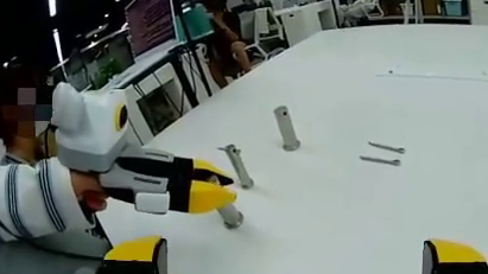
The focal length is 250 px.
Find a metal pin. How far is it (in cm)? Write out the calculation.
Position in the image: (291, 144)
Opposite edges: (281, 105), (292, 149)
Apparent span = sqrt((292 - 281)^2 + (149 - 105)^2) = 45 px
Real span ≈ 6.8 cm
Depth = focal length * real span / apparent span = 250 * 6.8 / 45 = 37.8 cm
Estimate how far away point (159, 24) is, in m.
0.685
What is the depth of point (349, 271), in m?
0.187
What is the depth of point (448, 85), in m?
0.396
